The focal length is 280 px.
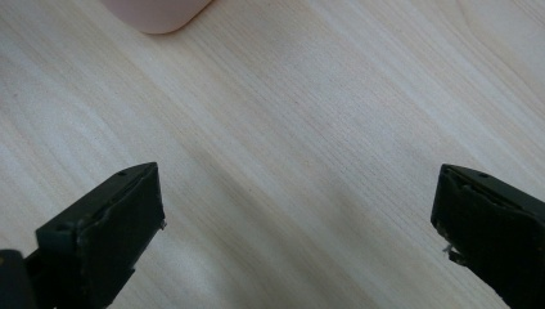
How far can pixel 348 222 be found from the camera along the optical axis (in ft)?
0.41

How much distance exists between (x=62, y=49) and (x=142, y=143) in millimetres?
60

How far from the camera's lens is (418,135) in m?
0.13

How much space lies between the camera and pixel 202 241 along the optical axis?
4.81 inches

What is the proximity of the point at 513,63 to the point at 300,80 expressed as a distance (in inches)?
4.25

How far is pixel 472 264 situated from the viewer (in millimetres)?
73

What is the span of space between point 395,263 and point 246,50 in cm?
12.0

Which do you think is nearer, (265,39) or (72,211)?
(72,211)

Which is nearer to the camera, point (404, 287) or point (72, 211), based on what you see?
point (72, 211)

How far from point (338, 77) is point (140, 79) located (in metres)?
0.09

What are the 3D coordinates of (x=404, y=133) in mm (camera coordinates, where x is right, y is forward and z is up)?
(63, 132, 10)

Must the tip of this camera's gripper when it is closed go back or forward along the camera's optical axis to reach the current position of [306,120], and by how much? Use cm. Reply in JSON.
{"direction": "forward", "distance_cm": 1.9}

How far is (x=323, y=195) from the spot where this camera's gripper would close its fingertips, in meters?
0.02

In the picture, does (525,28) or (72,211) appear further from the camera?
(525,28)

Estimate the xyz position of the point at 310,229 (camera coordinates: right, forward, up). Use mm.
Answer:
(17, 125, -34)

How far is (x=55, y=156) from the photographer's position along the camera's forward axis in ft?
0.41

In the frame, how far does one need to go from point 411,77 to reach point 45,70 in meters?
0.17

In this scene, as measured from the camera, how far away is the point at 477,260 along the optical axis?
0.234 feet

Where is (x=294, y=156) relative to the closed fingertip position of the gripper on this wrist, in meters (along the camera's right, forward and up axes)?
(0.002, 0.016, 0.005)

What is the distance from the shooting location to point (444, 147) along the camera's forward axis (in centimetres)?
13.2

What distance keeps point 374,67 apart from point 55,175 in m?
0.16

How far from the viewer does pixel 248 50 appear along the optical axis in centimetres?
13.5

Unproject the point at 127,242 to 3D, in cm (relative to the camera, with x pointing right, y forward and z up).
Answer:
(-3.6, 7.0, -2.2)

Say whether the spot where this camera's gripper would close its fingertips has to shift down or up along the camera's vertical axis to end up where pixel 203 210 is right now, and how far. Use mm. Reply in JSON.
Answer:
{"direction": "down", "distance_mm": 18}

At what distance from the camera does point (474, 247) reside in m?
0.07
